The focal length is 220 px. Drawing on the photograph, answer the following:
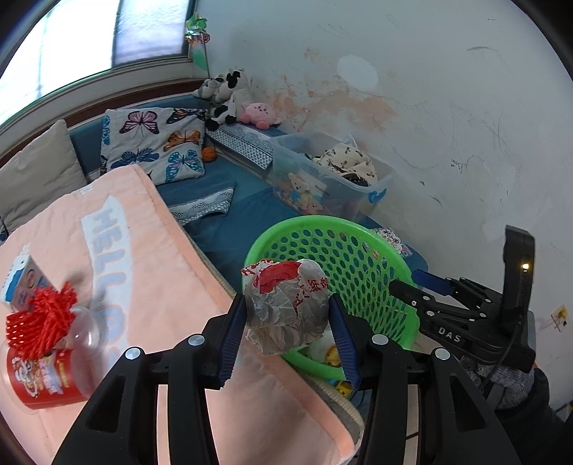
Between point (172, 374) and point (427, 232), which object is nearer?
point (172, 374)

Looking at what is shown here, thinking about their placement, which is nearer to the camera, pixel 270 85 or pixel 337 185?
pixel 337 185

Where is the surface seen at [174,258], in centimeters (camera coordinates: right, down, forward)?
(-15.3, 2.1, 27.6)

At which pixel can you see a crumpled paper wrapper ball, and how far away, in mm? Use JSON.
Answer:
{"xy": [287, 304], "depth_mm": 109}

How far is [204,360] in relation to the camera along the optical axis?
68mm

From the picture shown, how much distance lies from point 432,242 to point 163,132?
1.365 m

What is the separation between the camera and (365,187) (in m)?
0.618

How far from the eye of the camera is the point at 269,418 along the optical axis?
16.3cm

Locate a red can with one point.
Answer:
(43, 372)

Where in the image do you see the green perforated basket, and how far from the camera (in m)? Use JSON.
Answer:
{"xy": [358, 258], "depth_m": 0.407}

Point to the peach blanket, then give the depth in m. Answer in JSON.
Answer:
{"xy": [150, 258], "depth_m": 0.270}

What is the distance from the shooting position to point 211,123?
1.077m

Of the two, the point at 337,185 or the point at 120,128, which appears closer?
the point at 337,185

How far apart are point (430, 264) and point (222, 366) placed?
100.4 cm

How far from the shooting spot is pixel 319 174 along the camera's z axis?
708 mm

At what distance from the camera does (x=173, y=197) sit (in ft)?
2.789

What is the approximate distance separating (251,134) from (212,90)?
0.457 meters

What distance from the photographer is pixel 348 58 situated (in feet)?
2.114

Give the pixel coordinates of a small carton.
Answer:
[22,283]

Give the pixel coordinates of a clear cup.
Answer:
(84,327)

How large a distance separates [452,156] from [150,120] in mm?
1343

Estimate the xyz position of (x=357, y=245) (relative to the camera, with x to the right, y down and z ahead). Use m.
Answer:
(0.133, 0.004, 0.397)

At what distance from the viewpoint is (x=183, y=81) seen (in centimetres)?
115.3
